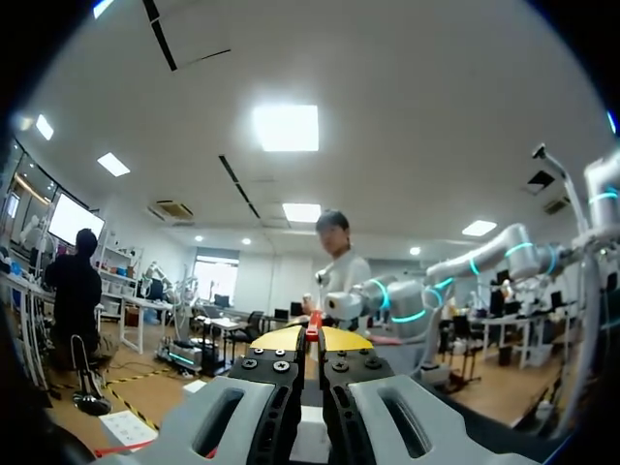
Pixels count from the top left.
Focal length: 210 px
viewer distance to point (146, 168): 215 cm
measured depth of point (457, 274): 70 cm
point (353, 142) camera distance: 193 cm
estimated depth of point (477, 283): 444 cm
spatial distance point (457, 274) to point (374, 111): 152 cm
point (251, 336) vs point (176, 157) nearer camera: point (176, 157)
